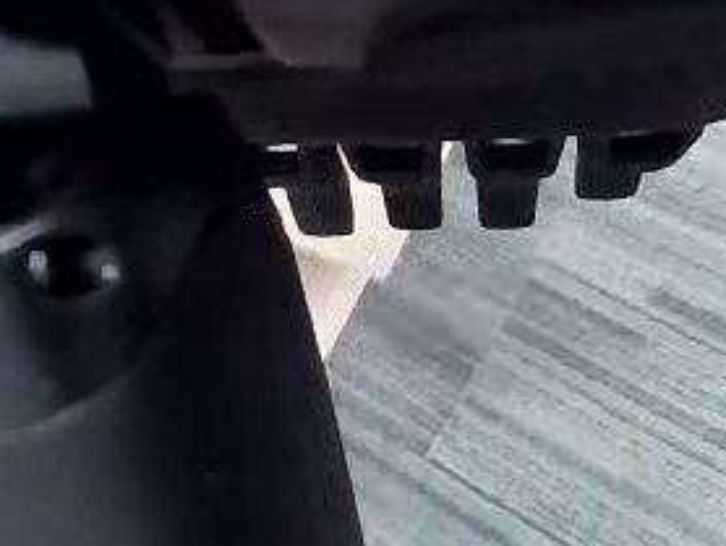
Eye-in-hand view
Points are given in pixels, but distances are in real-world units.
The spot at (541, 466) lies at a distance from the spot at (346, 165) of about 50.6 cm.
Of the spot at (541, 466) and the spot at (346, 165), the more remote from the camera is the spot at (541, 466).
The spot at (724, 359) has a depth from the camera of 53.4 cm.
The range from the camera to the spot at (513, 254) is 60.1 cm.
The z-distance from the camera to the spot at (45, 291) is 4.8 cm.
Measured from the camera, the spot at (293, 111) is 6.5 cm away.
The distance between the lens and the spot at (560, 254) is 58.7 cm.
